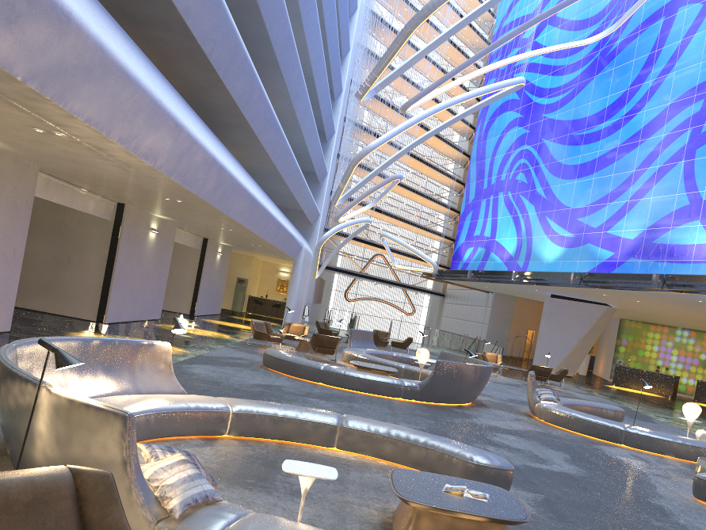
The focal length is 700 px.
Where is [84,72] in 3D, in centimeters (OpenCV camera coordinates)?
(-303, -217, 803)

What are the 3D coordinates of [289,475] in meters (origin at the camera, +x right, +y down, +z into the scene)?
(-0.65, 2.16, 7.09)

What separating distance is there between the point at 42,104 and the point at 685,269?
23.6 metres

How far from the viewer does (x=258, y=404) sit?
28.1 feet

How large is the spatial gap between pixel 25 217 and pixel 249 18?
9.20 metres

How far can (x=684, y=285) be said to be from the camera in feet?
80.6

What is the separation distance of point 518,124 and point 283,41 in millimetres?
22809

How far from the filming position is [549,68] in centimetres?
3831

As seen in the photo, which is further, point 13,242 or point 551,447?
point 13,242

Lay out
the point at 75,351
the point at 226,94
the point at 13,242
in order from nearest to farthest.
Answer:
1. the point at 75,351
2. the point at 13,242
3. the point at 226,94

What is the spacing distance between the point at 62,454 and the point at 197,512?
3.09 feet

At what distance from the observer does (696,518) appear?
8.53 metres

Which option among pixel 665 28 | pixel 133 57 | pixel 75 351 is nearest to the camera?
pixel 75 351

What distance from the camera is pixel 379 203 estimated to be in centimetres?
5367

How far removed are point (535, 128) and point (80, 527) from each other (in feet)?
124

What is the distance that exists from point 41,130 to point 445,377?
29.8ft

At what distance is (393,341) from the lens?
3048 centimetres

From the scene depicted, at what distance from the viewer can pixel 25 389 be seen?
4678 mm

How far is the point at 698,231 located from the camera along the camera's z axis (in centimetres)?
2547

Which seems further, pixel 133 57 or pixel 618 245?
pixel 618 245

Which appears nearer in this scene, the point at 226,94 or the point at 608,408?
the point at 608,408

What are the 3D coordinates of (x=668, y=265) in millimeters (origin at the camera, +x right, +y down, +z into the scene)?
(11887, 9, 26571)

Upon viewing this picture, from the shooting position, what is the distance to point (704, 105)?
26.5 meters
